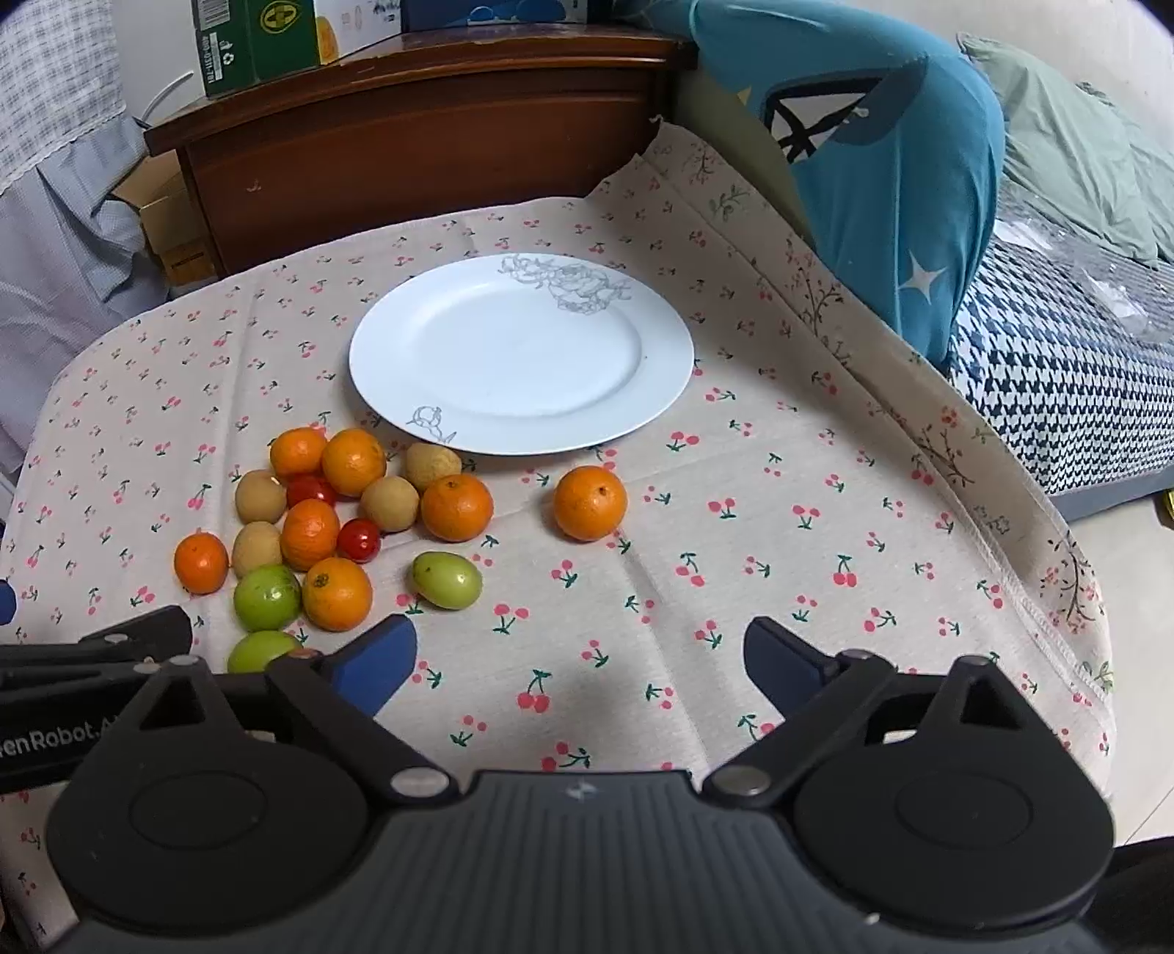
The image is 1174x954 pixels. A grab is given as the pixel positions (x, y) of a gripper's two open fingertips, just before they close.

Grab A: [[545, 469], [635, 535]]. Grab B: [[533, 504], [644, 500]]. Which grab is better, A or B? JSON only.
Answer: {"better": "B", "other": "blocked"}

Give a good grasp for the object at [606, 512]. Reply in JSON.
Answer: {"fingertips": [[531, 509], [648, 514]]}

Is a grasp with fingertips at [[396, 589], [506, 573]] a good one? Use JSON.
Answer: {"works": true}

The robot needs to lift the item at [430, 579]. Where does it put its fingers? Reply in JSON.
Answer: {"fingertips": [[401, 587], [502, 591]]}

